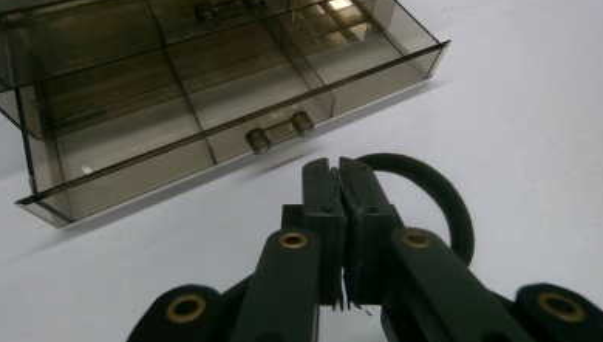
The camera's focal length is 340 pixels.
farther of the spot at pixel (367,93) and the spot at pixel (588,17):
the spot at pixel (588,17)
the handle seen at (280,133) z distance from camera:
17.2 cm
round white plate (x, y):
not in this picture
